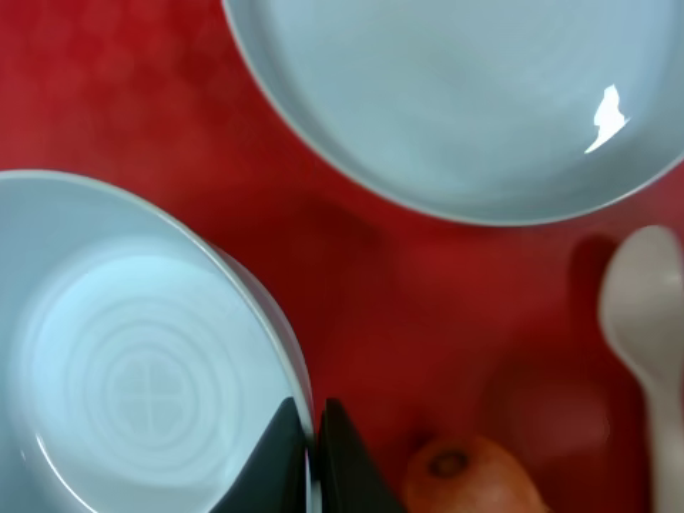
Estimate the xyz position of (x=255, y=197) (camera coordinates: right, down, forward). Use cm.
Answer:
(-3.0, -2.1, 16.0)

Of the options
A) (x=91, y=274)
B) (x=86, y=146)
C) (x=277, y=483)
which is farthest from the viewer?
(x=86, y=146)

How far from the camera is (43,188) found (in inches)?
4.09

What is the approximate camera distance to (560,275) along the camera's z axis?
6.76 inches

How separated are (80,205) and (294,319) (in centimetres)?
7.7

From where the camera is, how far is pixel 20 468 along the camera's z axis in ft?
0.414

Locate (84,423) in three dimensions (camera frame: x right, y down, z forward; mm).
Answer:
(-76, 49, 131)

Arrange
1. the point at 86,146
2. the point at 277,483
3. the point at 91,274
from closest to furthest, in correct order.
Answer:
the point at 277,483 < the point at 91,274 < the point at 86,146

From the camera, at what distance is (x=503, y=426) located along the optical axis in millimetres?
168

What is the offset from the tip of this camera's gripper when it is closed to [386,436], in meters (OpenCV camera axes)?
(0.022, 0.029, 0.068)

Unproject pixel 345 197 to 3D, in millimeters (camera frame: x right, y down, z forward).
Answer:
(1, -21, 164)

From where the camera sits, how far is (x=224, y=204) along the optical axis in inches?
6.26

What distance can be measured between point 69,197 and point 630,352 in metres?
0.184

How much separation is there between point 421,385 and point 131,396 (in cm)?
9.5

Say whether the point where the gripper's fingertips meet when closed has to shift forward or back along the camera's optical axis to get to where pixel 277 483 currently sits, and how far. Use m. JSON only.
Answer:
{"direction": "back", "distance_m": 0.034}

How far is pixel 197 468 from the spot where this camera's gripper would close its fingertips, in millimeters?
57

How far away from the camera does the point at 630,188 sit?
0.152 meters

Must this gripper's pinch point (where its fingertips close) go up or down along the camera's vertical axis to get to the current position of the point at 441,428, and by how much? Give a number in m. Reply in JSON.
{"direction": "down", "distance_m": 0.027}

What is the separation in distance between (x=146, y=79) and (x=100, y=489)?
13.3 centimetres

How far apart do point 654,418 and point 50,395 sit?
200 millimetres

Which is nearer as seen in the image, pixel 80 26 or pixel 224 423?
pixel 224 423

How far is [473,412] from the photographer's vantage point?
0.546 ft

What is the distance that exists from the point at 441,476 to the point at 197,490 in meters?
0.071

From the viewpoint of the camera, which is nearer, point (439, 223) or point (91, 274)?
point (91, 274)

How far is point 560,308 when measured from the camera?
0.562ft

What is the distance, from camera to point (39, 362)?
13.0cm

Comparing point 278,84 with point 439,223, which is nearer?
point 278,84
